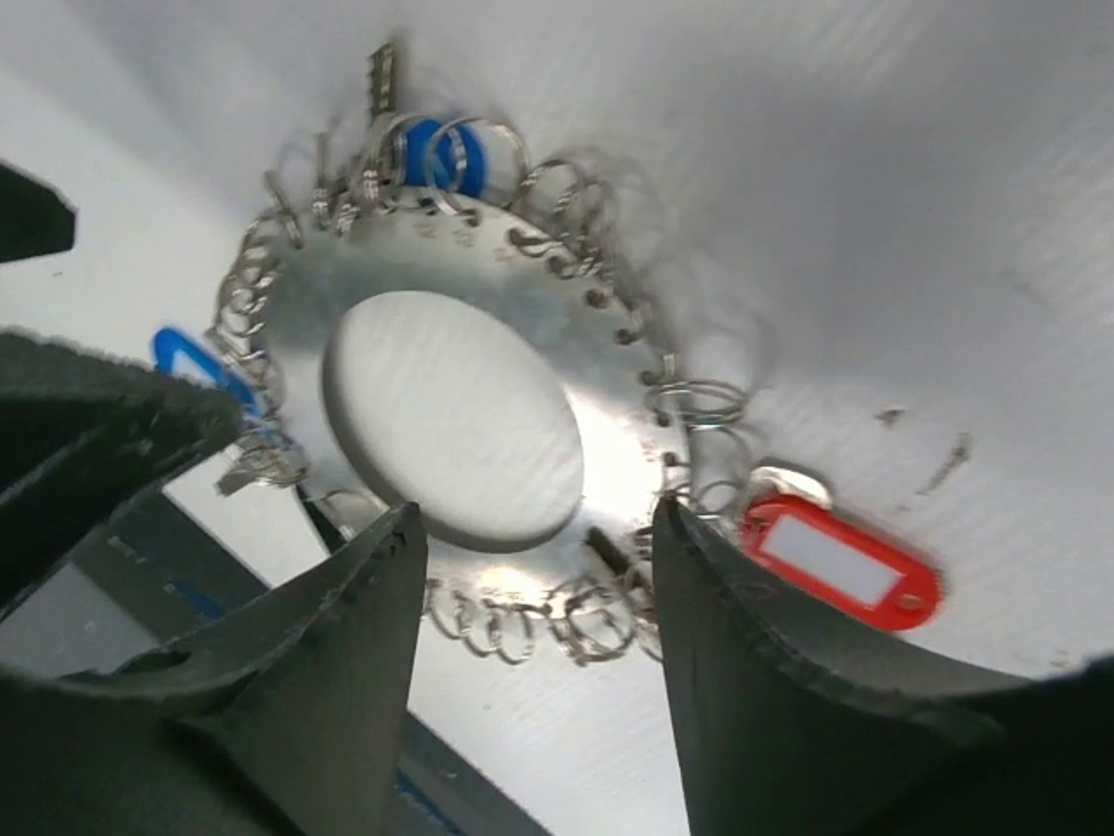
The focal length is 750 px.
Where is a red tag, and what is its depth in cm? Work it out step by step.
Position in the image: (848, 566)
Edges: (745, 513), (933, 612)
Size in pixels = √((933 - 745)² + (612 - 513)²) = 212 px
Physical size ≈ 4.9 cm
Distance from the camera = focal length × physical size / size in pixels = 750 × 4.9 / 212 = 17.3 cm
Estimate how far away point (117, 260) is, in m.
0.26
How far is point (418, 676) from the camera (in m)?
0.30
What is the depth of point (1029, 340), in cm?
14.3
